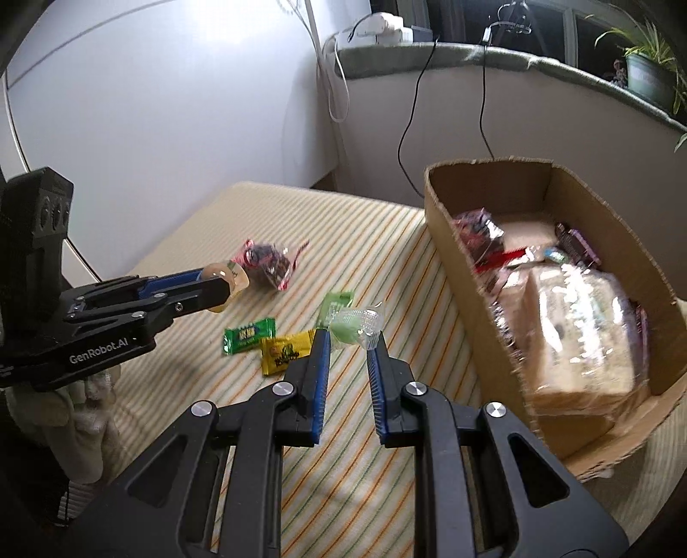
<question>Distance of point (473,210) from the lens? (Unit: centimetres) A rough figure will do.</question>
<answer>Somewhere near 25 centimetres.</answer>
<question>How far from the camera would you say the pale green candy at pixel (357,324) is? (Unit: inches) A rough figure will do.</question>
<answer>Somewhere near 4 inches.</answer>
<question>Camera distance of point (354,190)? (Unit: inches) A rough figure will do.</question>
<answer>Looks like 28 inches.</answer>
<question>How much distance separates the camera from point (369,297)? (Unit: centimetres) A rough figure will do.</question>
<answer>Roughly 21 centimetres from the viewpoint.</answer>
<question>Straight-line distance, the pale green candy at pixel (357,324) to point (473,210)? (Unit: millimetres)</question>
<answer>About 206 millimetres, straight-line.</answer>
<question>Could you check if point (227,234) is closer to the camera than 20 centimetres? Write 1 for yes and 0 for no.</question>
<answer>0</answer>
